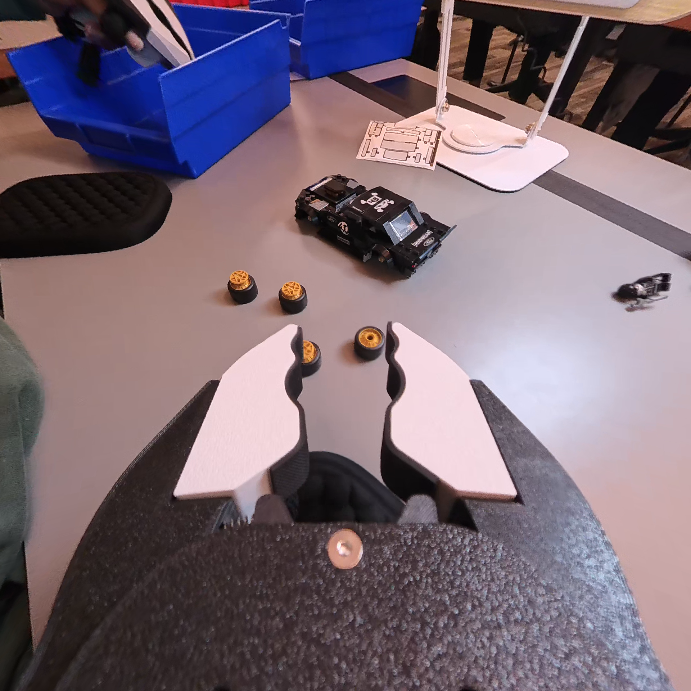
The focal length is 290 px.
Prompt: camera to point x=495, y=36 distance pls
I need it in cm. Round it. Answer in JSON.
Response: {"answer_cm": 301}

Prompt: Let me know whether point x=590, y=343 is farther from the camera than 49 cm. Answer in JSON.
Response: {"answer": false}

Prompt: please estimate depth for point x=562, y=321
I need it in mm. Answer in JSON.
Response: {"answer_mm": 248}

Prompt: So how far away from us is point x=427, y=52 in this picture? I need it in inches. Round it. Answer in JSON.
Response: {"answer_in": 77}

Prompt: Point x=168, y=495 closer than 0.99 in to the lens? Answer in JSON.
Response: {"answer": false}

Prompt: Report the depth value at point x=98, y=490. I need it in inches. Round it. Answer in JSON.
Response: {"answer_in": 7}

